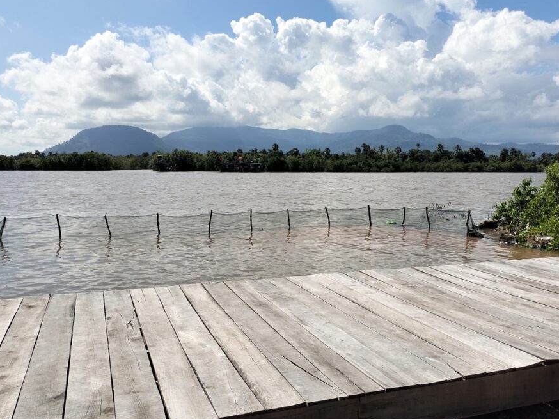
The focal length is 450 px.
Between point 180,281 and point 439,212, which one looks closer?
point 180,281

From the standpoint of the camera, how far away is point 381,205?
43.0 meters

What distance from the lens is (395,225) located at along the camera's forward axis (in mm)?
26302

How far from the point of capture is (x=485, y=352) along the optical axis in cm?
355

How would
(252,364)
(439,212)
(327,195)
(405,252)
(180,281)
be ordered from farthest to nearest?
1. (327,195)
2. (439,212)
3. (405,252)
4. (180,281)
5. (252,364)

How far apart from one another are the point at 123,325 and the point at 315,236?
742 inches

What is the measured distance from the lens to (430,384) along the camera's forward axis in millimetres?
3073

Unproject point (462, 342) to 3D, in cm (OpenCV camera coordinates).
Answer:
(156, 113, 377)

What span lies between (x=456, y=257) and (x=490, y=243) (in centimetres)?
467

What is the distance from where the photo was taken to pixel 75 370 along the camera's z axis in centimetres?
323

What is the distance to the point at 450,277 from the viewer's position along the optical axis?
19.6ft

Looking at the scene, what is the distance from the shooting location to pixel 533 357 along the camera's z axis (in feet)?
11.4

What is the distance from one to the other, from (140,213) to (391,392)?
36.4 m

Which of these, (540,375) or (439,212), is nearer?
(540,375)

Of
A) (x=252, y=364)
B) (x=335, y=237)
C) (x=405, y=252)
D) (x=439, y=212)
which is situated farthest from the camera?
(x=439, y=212)

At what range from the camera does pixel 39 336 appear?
12.7 feet

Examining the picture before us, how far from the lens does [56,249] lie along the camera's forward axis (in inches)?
765

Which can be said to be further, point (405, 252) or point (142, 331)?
point (405, 252)

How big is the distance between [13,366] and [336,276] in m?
3.88

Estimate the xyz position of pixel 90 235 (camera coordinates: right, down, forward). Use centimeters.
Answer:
(-978, 133, 2314)

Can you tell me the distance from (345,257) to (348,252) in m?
0.98

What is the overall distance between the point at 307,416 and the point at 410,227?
24.0 metres

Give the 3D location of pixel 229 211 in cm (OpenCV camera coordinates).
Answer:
(-423, 17, 3811)
